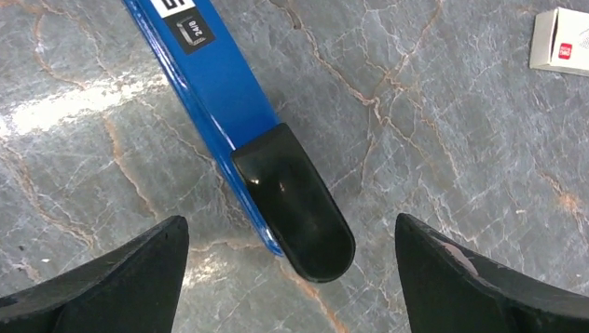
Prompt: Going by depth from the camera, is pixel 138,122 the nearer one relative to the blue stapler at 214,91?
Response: nope

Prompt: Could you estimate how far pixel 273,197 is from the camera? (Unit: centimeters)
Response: 14.6 cm

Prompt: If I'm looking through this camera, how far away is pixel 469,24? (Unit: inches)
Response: 8.8 in

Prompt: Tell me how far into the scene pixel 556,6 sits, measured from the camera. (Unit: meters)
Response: 0.235 m

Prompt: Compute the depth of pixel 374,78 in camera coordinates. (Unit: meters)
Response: 0.213 m

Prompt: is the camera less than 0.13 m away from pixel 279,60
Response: nope

